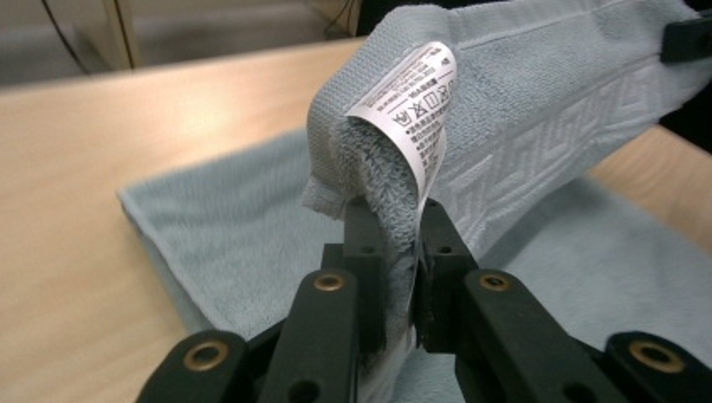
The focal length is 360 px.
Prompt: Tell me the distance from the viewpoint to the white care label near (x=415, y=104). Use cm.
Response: Roughly 10.0 cm.

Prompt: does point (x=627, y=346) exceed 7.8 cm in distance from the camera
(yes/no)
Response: no

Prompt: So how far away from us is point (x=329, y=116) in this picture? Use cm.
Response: That's 11.1 cm.

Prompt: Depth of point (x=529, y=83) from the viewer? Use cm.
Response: It's roughly 17.7 cm from the lens.

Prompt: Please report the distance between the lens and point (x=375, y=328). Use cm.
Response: 7.9 cm from the camera.

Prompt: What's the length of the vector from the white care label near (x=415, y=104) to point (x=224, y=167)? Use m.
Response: That's roughly 0.192 m.

